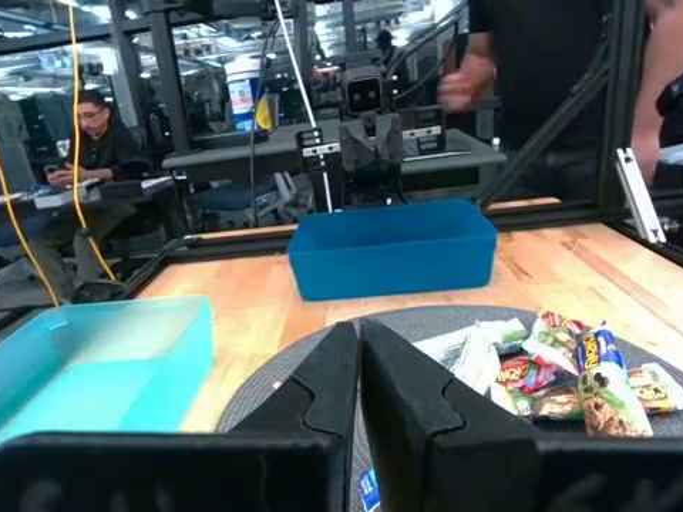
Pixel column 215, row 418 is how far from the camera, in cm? 37.9 cm
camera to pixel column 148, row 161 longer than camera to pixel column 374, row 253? yes
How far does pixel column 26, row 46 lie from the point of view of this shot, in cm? 351.9 cm
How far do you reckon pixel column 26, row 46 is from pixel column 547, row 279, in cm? 438.8 cm
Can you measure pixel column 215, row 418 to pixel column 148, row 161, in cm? 252.6 cm
